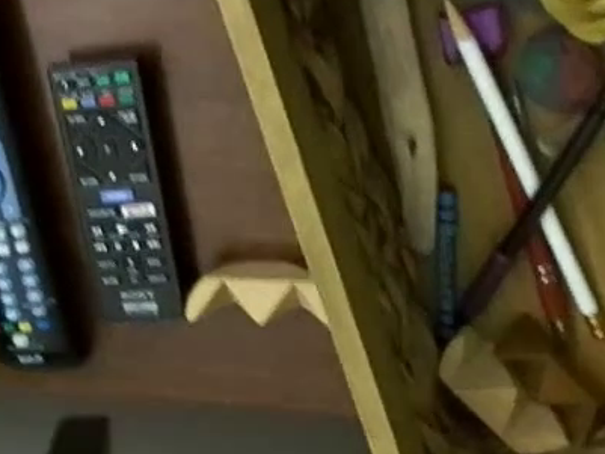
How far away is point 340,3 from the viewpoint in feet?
1.62

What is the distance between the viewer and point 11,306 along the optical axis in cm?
56.1

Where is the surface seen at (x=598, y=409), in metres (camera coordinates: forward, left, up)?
(0.541, -0.141, -0.089)

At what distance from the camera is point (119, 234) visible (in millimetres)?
544

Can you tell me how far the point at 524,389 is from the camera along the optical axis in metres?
0.53

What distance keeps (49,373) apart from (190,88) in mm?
189

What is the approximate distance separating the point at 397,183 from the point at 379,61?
0.187 ft

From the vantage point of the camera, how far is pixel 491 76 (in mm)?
487

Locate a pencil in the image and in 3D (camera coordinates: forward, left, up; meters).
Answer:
(485, 85), at (0.487, -0.077, 0.060)

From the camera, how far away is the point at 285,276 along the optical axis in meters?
0.54

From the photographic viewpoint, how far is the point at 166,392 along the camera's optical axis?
0.60 metres

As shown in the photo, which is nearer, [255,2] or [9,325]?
[255,2]

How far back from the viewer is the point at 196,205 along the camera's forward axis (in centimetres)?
55.2

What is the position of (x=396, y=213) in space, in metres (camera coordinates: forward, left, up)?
(0.518, -0.042, 0.006)

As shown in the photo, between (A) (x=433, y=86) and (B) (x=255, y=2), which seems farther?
(A) (x=433, y=86)

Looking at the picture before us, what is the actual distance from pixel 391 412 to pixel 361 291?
0.173 ft

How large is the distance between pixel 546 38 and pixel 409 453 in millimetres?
184
